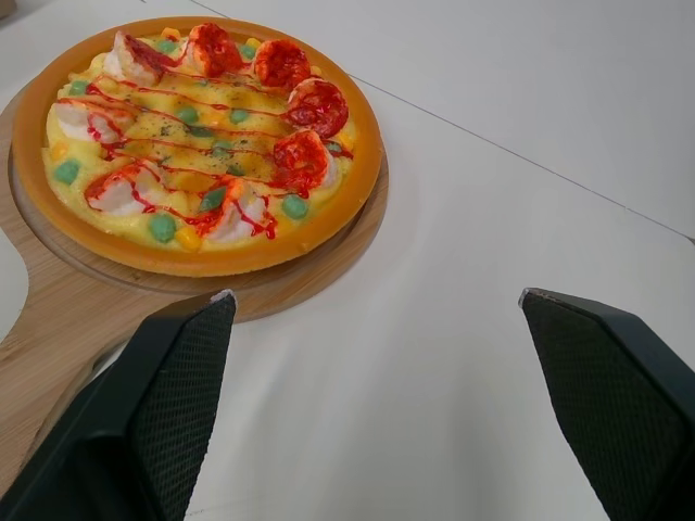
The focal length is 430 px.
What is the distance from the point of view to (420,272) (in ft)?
0.726

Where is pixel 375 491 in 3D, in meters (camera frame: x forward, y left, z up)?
(0.167, -0.011, -0.090)

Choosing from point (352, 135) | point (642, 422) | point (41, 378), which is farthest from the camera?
point (352, 135)

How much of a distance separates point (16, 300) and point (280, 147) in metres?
0.124

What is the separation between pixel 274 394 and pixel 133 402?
12.5 cm

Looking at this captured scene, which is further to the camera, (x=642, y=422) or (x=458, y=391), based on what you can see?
(x=458, y=391)

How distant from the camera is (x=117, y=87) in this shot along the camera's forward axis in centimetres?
20.0

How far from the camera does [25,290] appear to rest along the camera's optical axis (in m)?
0.168

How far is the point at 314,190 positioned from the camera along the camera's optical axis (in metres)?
0.191

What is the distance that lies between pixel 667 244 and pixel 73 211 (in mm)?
333

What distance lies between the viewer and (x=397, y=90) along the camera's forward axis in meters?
0.300

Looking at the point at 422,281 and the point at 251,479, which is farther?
the point at 422,281

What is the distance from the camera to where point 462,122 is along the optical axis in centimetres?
29.5

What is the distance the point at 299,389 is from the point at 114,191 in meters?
0.109

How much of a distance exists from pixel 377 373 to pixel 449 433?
40 millimetres

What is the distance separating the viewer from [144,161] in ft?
0.590

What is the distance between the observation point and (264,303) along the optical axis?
0.190 m

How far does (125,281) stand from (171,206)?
36 mm

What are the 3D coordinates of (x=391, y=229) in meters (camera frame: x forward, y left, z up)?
(0.232, -0.024, 0.018)

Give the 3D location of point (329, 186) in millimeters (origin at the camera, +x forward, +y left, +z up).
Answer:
(196, 8, 35)

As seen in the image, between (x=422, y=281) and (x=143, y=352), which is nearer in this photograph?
(x=143, y=352)

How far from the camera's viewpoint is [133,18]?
10.96 inches

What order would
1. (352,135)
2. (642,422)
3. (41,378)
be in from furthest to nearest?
(352,135) > (41,378) > (642,422)
